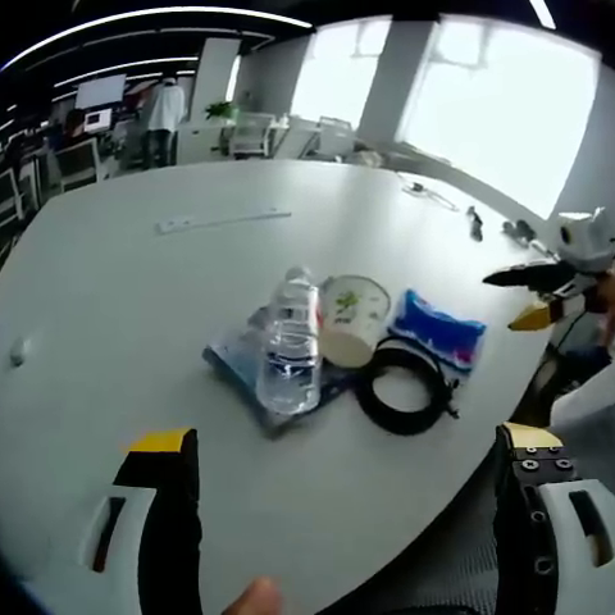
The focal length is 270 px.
Prompt: As a diptych made by cutting this image in two, which panel shows the blue tissue pack at (447, 336), left or right?
a. left
b. right
Response: b

Prompt: Which half of the photo would a careless crop have to discard to lose the blue tissue pack at (447, 336), right or left?
a. left
b. right
Response: b

